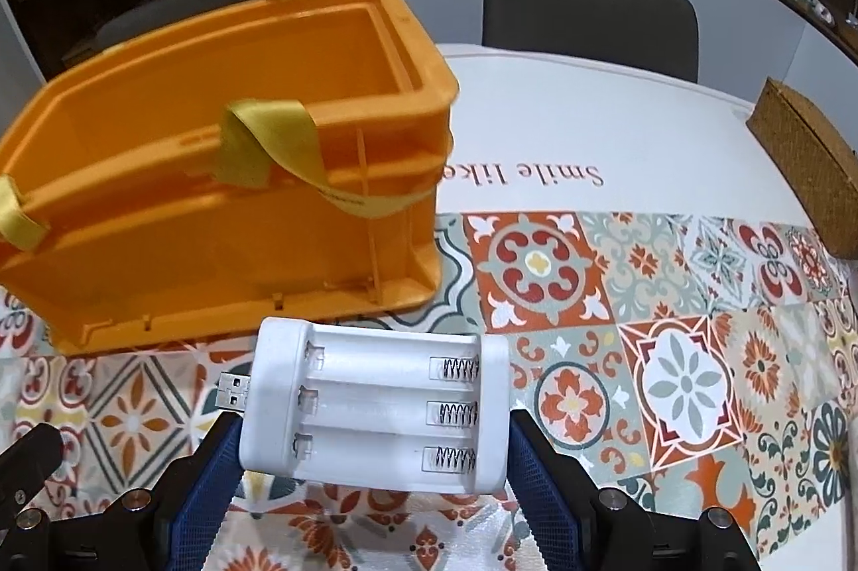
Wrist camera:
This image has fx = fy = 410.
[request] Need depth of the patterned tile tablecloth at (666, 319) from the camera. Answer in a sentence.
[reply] The range from the camera to the patterned tile tablecloth is 0.238 metres.
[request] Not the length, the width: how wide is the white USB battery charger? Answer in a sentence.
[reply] The white USB battery charger is roughly 0.047 metres across.
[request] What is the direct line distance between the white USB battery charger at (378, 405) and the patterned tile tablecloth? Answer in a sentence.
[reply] The white USB battery charger and the patterned tile tablecloth are 0.242 metres apart.
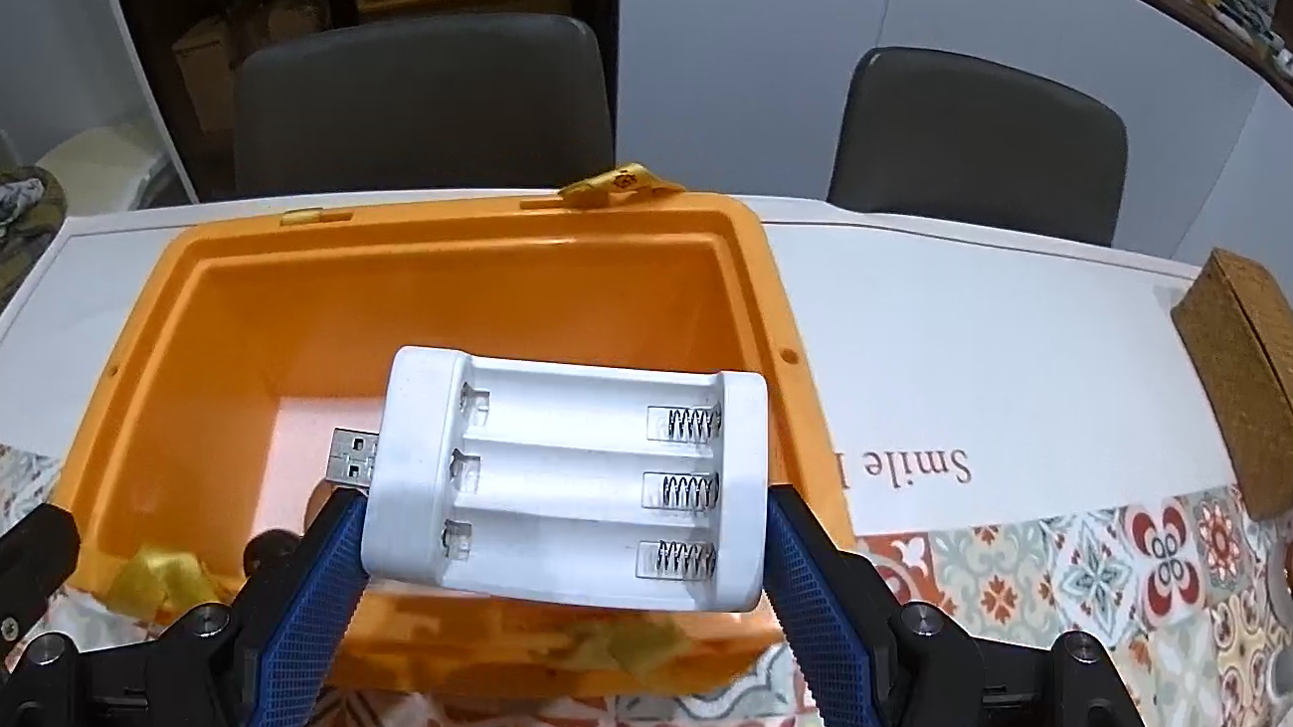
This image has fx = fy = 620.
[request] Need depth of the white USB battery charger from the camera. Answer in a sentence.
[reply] The range from the camera to the white USB battery charger is 0.114 metres.
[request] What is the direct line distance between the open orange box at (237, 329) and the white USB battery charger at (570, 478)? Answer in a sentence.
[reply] The open orange box and the white USB battery charger are 0.272 metres apart.
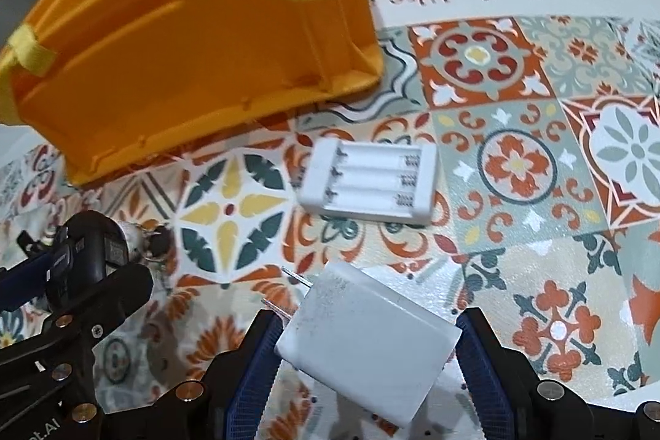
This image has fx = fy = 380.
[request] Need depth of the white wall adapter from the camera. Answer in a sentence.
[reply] The range from the camera to the white wall adapter is 0.104 metres.
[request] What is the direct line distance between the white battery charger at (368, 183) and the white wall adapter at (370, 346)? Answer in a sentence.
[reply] The white battery charger and the white wall adapter are 0.129 metres apart.
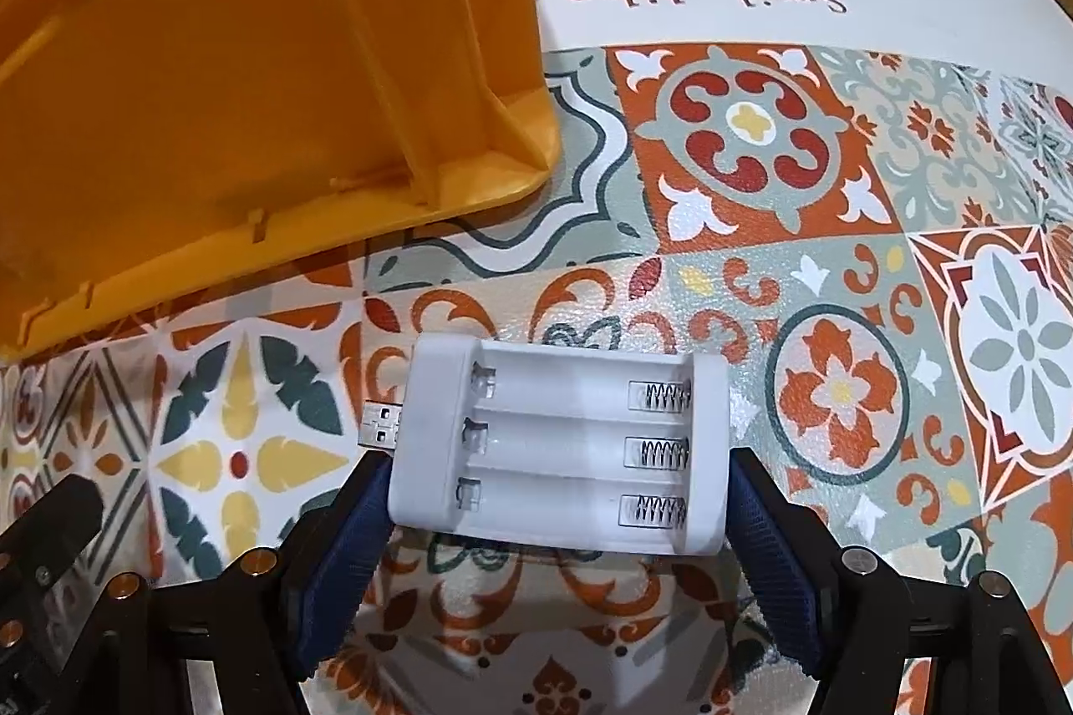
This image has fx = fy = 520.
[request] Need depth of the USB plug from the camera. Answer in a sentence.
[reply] The range from the camera to the USB plug is 0.129 metres.
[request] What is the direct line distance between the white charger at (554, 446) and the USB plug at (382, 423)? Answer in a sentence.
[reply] The white charger and the USB plug are 0.048 metres apart.
